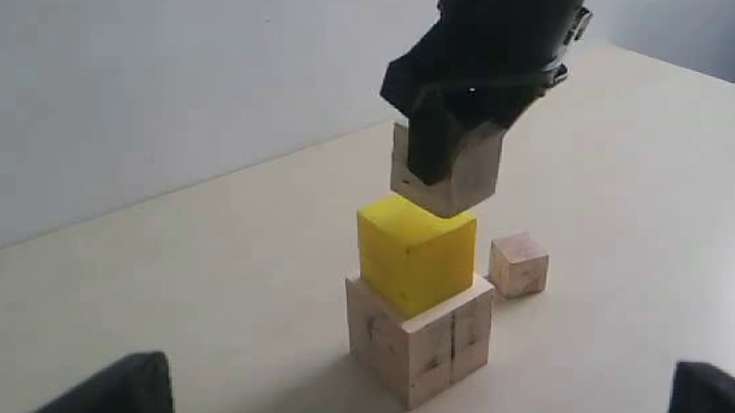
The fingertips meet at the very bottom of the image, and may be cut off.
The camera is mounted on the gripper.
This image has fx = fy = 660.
Is the yellow cube at <418, 253> less than 160 mm from where the fingers end?
no

